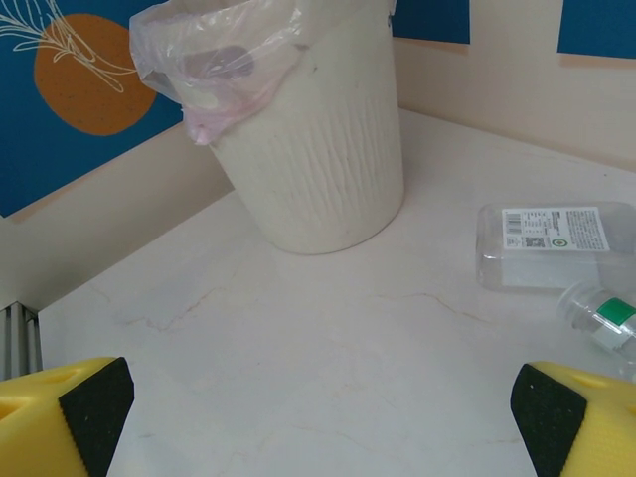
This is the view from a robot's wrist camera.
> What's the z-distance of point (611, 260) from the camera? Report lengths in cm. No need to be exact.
33 centimeters.
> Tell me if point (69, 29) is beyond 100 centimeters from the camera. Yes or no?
No.
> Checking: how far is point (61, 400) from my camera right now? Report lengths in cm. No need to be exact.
7 centimeters.
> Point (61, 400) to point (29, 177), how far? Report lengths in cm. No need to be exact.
62 centimeters.
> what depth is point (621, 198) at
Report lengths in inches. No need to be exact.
17 inches.
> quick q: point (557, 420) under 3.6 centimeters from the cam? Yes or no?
No.
